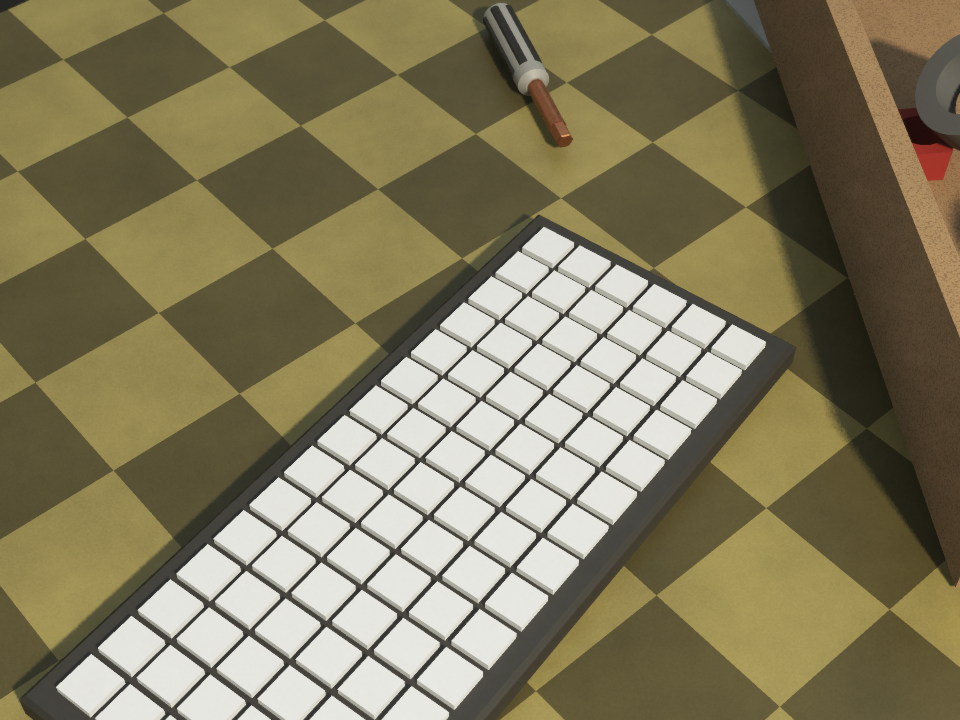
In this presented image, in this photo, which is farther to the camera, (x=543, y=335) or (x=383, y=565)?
(x=543, y=335)

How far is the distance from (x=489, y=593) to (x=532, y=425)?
77 millimetres

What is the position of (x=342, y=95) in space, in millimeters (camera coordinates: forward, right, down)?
(744, -68, -130)

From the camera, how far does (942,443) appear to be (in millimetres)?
558

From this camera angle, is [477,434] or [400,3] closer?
[477,434]

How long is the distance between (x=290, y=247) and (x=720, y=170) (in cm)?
20.4

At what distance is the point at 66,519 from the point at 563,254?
0.761ft

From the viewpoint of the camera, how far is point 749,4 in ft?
2.594

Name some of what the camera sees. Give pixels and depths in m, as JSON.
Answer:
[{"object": "keyboard", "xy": [439, 507], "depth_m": 0.563}]

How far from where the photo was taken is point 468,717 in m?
0.506

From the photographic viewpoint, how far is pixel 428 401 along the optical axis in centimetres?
59.3

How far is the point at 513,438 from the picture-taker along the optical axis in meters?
0.581

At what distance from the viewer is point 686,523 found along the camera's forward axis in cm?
57.5

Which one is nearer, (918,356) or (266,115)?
(918,356)

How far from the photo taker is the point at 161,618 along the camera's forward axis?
52.8 cm

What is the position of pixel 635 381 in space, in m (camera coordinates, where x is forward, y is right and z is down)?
(0.600, 0.062, 0.009)

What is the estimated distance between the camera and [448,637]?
52.6 cm

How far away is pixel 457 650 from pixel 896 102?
0.373 meters
